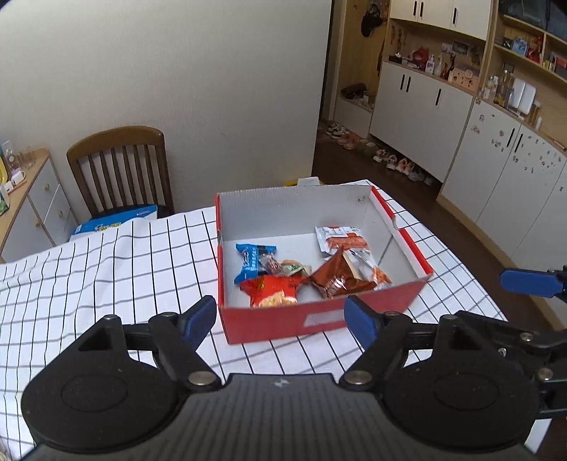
what is distance of the point at (184, 187) to the camera
I need it in m. Reply in plain English.
Looks like 1.17 m.

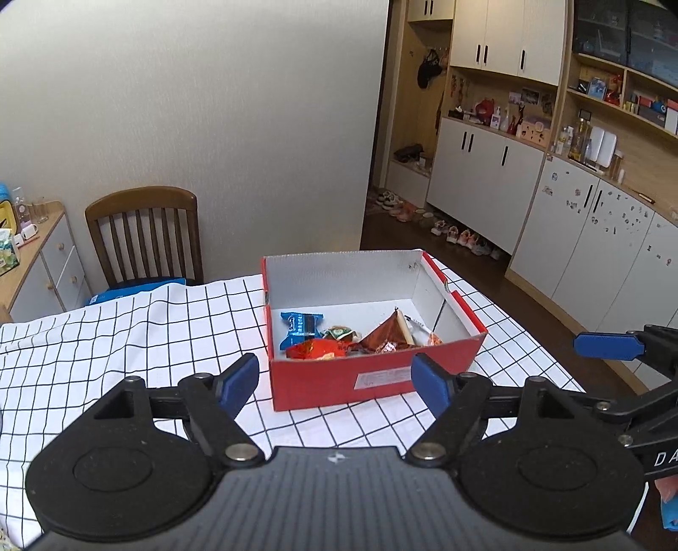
what is distance of the point at (521, 45) to the camera
I need it in m. Reply in plain English.
Looks like 1.35 m.

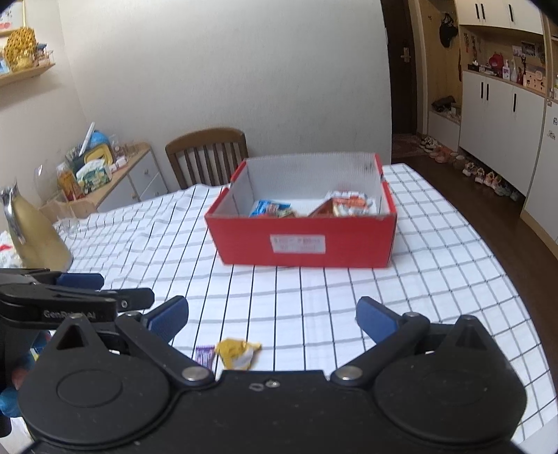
what is distance of the point at (330, 254) to the camera
I need it in m. Reply in plain English.
Looks like 0.37 m.

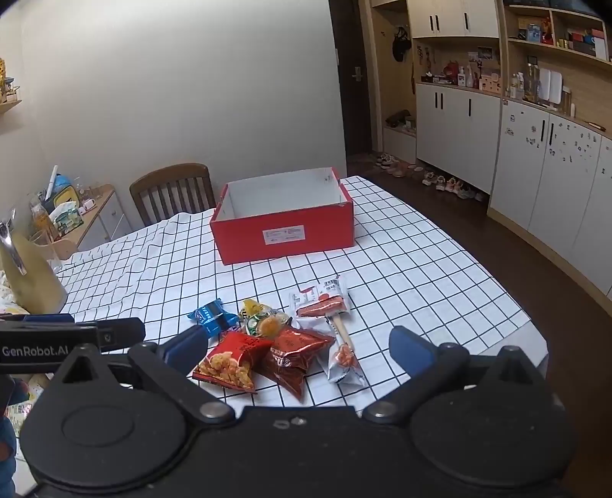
what is distance of the point at (215, 280) to the camera
I need it in m. Reply in plain English.
Looks like 0.55 m.

